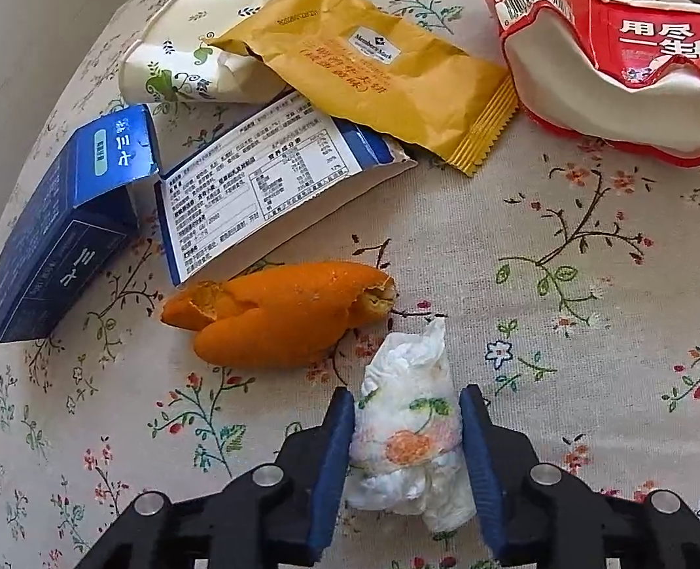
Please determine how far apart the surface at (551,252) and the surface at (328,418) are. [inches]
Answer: A straight line from the surface at (551,252) to the surface at (328,418) would be 3.6 inches long.
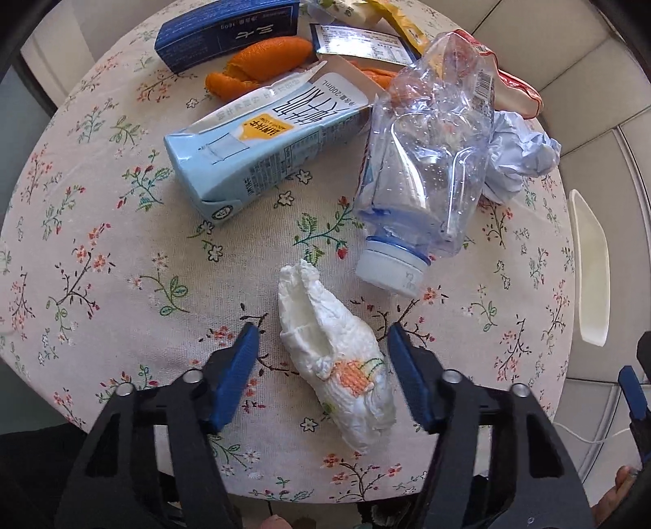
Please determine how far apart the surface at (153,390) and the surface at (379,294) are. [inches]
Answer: A straight line from the surface at (153,390) to the surface at (379,294) would be 4.7 inches long.
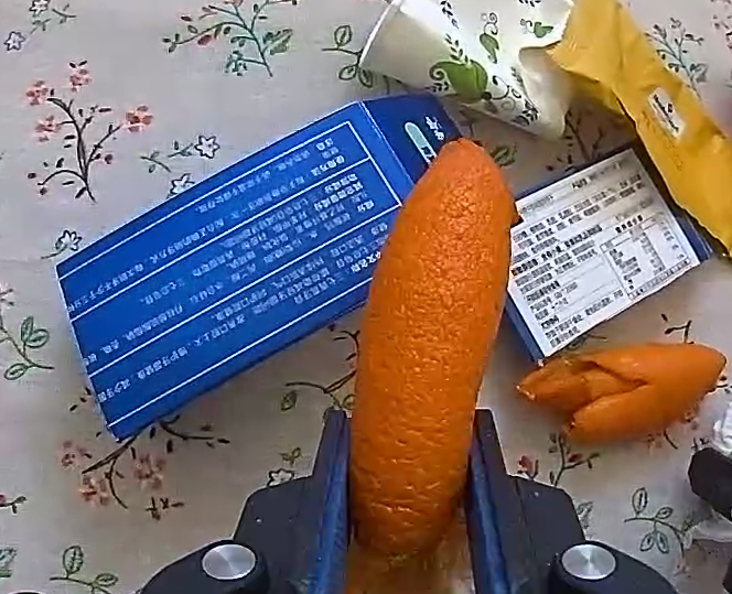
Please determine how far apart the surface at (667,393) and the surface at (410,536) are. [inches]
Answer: A straight line from the surface at (667,393) to the surface at (410,536) would be 6.5 inches long.
